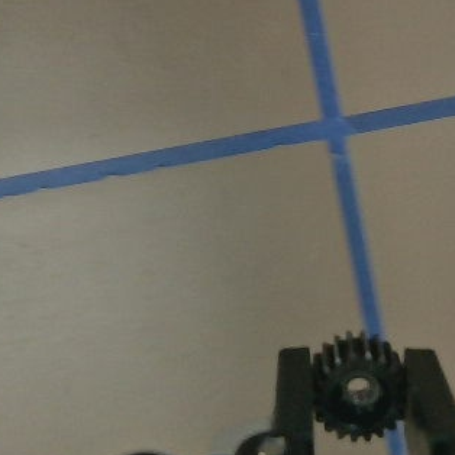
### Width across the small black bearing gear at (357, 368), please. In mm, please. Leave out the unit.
18

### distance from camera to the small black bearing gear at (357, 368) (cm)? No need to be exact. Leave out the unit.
14

